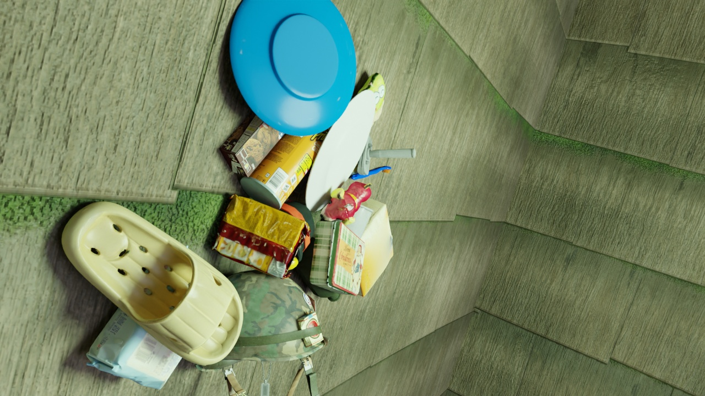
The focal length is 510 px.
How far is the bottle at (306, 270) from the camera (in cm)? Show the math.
Edge pixels: (311, 238), (340, 297)
Actual size ≈ 13.5 cm
Apparent size = sqrt((340 - 311)^2 + (297 - 238)^2) = 66 px
Depth = focal length * actual size / apparent size = 510 * 13.5 / 66 = 104.3 cm
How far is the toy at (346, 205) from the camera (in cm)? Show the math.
Edge pixels: (358, 181), (331, 220)
Actual size ≈ 8.9 cm
Apparent size = sqrt((358 - 331)^2 + (220 - 181)^2) = 47 px
Depth = focal length * actual size / apparent size = 510 * 8.9 / 47 = 96.6 cm
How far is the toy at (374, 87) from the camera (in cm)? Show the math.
Edge pixels: (375, 72), (375, 121)
Actual size ≈ 9.9 cm
Apparent size = 121 - 72 = 49 px
Depth = focal length * actual size / apparent size = 510 * 9.9 / 49 = 103.0 cm
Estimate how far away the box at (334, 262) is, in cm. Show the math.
Edge pixels: (337, 220), (337, 292)
Actual size ≈ 13.7 cm
Apparent size = 292 - 220 = 72 px
Depth = focal length * actual size / apparent size = 510 * 13.7 / 72 = 97.0 cm
